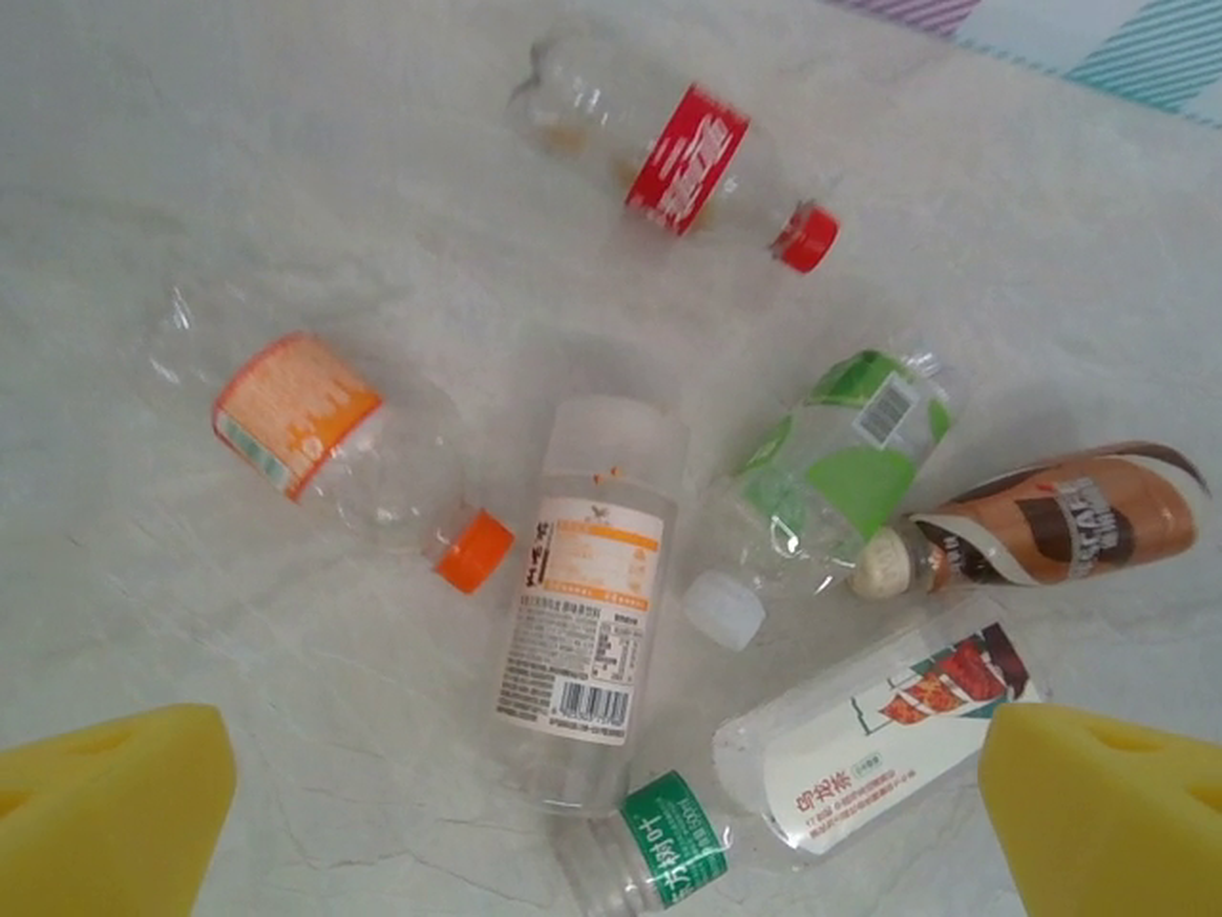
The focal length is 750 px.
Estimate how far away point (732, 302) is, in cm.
37.6
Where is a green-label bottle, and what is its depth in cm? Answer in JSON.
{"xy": [841, 459], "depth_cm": 30.5}
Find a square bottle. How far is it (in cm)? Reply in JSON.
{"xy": [879, 736], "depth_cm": 27.5}
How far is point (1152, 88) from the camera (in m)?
0.487
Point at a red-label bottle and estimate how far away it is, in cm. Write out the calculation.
Pixel: (678, 163)
Edges: (533, 70), (831, 241)
Size in the image = sqrt((831 - 533)**2 + (241 - 70)**2) = 344 px
Actual size ~ 15.5 cm
Depth = focal length * actual size / size in the image = 750 * 15.5 / 344 = 33.8 cm
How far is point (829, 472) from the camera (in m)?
0.303
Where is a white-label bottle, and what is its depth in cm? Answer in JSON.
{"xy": [592, 602], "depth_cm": 26.9}
